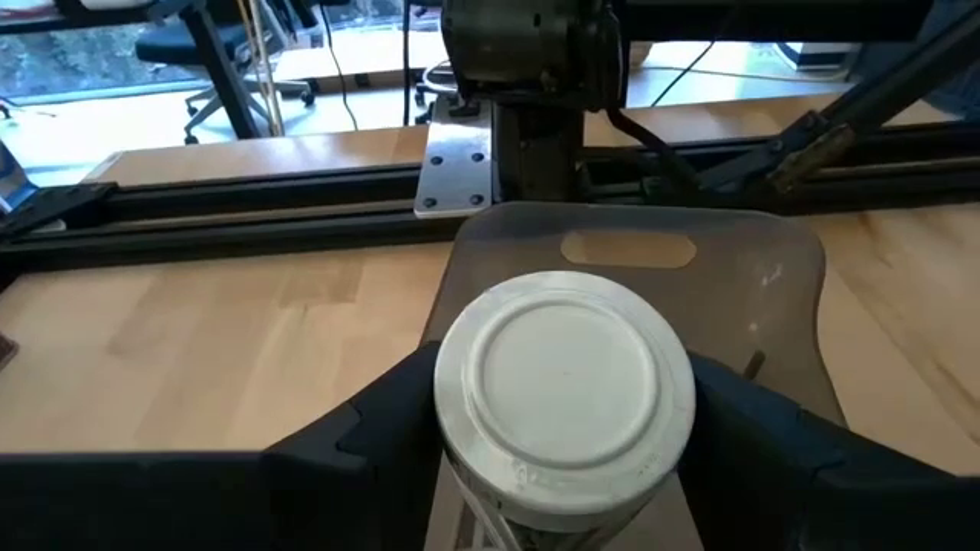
The white lid measures 4.2 cm across.
In camera coordinates, the white lid has a depth of 8.1 cm.
